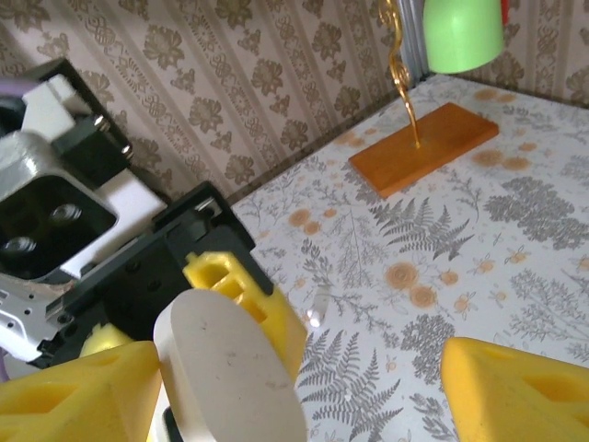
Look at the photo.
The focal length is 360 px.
whats closer to the camera pixel 522,212 or pixel 360,193
=> pixel 522,212
Determine the distance from pixel 117,107 to pixel 117,418. [centimeters] Number only.
=> 66.0
What is the depth value of pixel 456,206 in centimeters? Number only.
=> 49.9
Can you tell how far pixel 157,244 is from the camera in centimeters? Number only.
=> 16.0
Which is farther out, pixel 117,107 or pixel 117,418?
=> pixel 117,107
